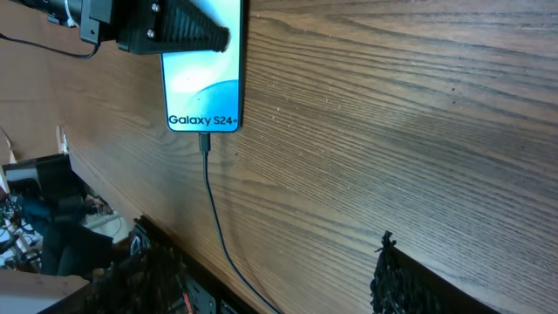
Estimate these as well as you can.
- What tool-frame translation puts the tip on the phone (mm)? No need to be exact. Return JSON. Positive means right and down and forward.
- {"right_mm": -72, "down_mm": -30, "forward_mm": 208}
